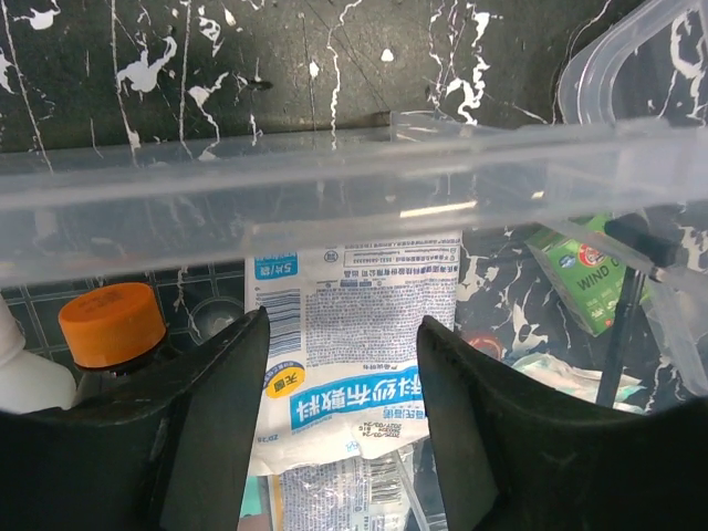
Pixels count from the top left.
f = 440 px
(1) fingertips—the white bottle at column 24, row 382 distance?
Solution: About 10.3 cm.
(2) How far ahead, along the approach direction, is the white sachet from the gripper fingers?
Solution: About 2.0 cm.
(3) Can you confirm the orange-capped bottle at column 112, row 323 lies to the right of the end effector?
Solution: No.
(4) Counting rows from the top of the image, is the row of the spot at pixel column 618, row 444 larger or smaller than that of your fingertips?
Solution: Larger.
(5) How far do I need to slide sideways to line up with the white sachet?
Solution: 0.5 cm right.
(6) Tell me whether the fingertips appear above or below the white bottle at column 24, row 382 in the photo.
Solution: Above.
